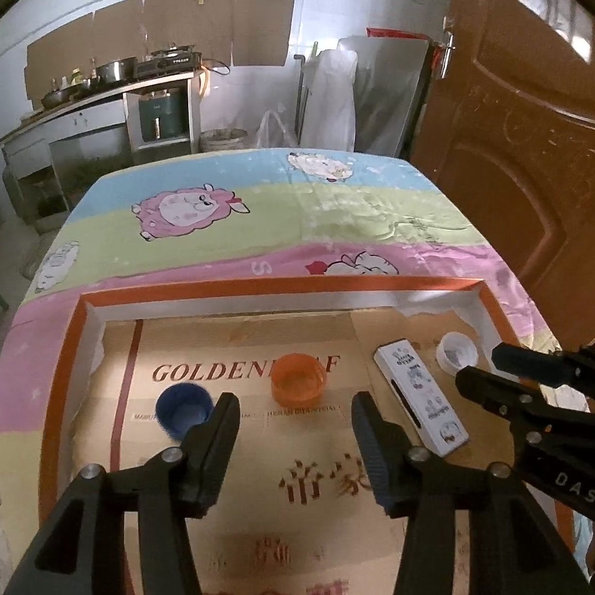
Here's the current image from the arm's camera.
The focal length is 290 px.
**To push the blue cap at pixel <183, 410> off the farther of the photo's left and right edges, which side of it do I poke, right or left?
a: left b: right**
a: left

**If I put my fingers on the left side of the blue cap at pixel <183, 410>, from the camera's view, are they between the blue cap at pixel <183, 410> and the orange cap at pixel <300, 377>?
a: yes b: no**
b: no

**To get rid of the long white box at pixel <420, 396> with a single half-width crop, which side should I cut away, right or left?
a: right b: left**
a: right

